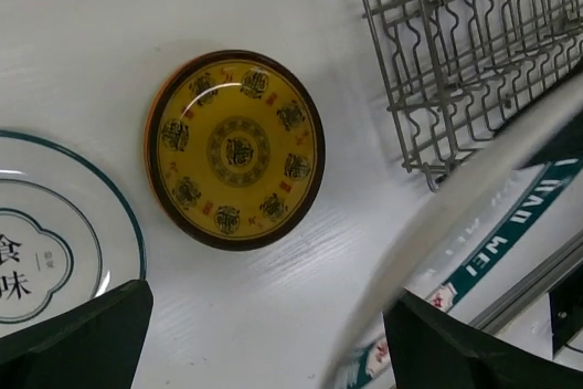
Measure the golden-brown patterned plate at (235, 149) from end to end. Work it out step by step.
Real size ≈ 14.8 cm
Endpoints: (234, 51), (234, 249)
Apparent size = 249 − 51 = 198 px
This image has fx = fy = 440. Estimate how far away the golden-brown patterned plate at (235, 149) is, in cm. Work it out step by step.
Depth = focal length × real size ÷ apparent size = 440 × 14.8 ÷ 198 = 32.9 cm
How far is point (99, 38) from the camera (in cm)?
29.4
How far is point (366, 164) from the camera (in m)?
0.430
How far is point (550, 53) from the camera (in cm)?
54.0
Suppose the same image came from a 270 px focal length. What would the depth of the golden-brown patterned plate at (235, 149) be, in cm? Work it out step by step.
Depth = focal length × real size ÷ apparent size = 270 × 14.8 ÷ 198 = 20.2 cm
